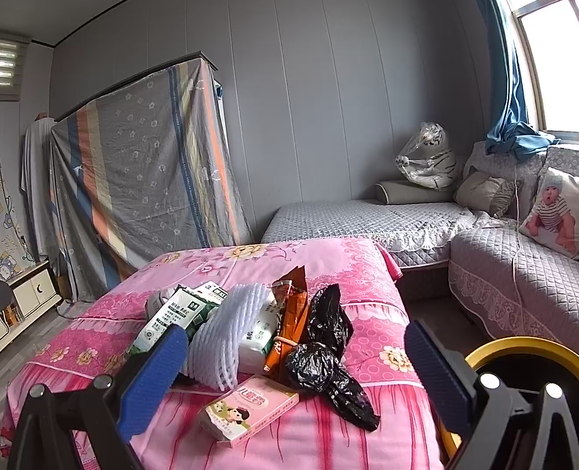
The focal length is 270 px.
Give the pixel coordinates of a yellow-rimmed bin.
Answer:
(578, 376)

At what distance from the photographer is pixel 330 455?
0.593ft

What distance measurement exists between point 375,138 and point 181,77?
4.849 ft

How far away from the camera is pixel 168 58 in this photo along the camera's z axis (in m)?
1.786

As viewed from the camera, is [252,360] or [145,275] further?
[145,275]

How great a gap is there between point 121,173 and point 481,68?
9.976 ft

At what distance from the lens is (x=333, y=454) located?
18.1 centimetres

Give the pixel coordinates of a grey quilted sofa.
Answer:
(535, 284)

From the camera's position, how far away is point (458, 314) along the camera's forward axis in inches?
43.51

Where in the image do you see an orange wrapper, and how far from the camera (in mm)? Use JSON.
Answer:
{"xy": [288, 324], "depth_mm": 318}

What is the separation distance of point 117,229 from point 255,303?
1.809 metres

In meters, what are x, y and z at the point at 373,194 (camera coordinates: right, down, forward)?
(0.666, -0.328, 2.066)

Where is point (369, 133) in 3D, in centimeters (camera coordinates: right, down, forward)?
(61.7, -79.7, 193.8)

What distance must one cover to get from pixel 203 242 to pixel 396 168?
155.2 cm

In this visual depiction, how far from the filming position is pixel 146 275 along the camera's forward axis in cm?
70.7

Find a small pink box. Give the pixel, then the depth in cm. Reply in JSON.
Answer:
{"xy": [248, 407], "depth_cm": 22.3}

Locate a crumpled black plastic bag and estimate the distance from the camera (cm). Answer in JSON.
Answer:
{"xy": [325, 359], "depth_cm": 28.4}

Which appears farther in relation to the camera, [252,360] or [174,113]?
[174,113]

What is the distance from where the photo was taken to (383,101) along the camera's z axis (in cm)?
185.8

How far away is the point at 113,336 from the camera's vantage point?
40.9 centimetres

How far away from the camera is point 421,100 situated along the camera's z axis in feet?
5.984

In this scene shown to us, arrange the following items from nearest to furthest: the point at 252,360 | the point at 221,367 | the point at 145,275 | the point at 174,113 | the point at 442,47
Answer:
the point at 221,367
the point at 252,360
the point at 145,275
the point at 174,113
the point at 442,47

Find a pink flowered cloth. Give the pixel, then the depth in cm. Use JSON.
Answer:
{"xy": [338, 455], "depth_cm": 18.0}
